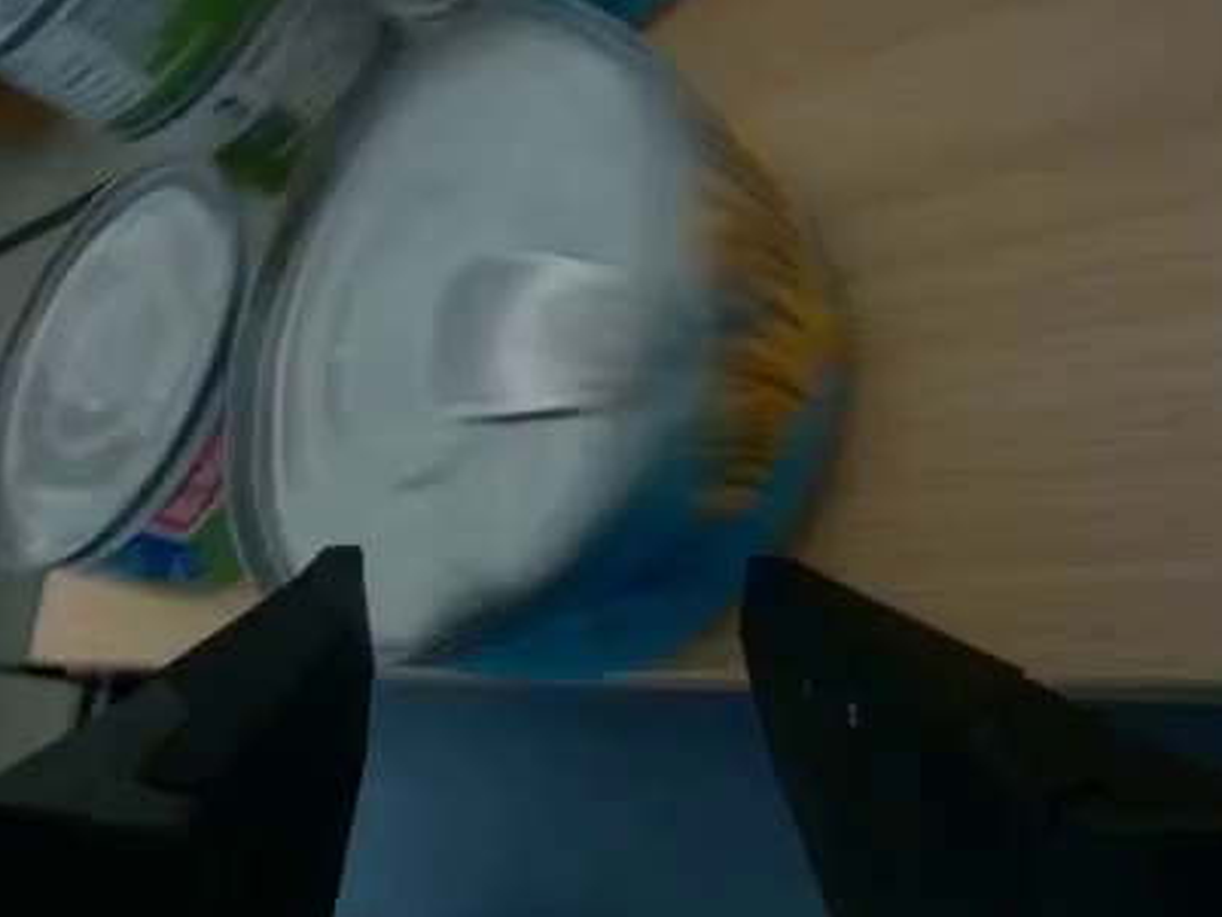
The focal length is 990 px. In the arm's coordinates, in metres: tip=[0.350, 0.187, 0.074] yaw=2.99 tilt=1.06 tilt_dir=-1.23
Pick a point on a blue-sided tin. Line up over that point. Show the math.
Blue-sided tin: at (528, 367)
Going straight down, the gripper lands at: (579, 604)
Gap right in the picture ≈ 0.001 m
Gap up in the picture ≈ 0.026 m
Picture right, in the arm's axes = (cos(yaw), sin(yaw)) = (cos(2.99), sin(2.99)) = (-0.989, 0.151)
Picture up, in the arm's axes = (-sin(yaw), cos(yaw)) = (-0.151, -0.989)
Move = gap right * picture right + gap up * picture up = 0.001 * (-0.989, 0.151) + 0.026 * (-0.151, -0.989) = (-0.005, -0.026) m
Goal = tip + move = (0.350, 0.187) + (-0.005, -0.026) = (0.345, 0.161) m
Distance to move = sqrt((-0.005)^2 + (-0.026)^2) = 0.026 m
Lined up before the move (within 0.02 m)? 0.026 >= 0.02, so no
